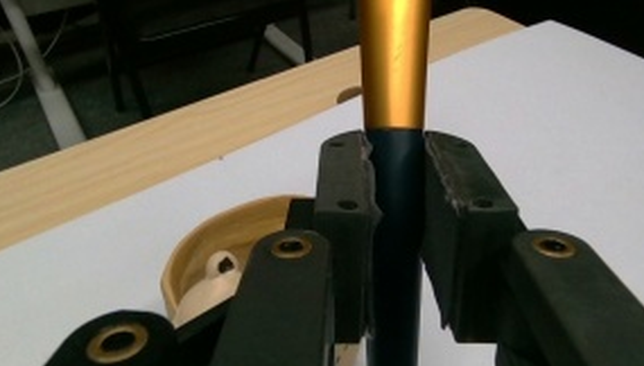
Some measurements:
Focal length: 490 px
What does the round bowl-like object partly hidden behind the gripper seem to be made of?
Wood or bamboo
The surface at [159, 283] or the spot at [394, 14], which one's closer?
The spot at [394, 14].
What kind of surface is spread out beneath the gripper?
A white sheet or board on a table
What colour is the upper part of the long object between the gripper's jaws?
The upper part is a metallic gold colour.
